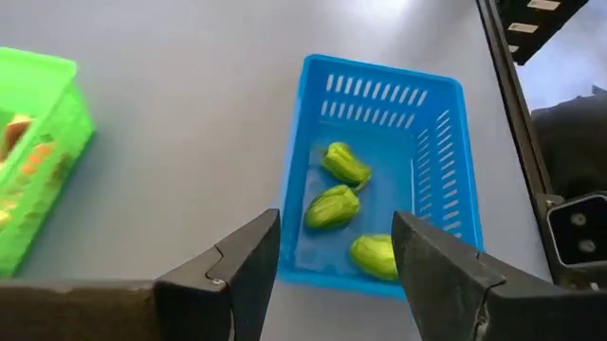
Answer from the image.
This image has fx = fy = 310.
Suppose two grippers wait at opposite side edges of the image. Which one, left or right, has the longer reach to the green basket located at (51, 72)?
right

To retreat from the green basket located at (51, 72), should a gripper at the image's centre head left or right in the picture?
right

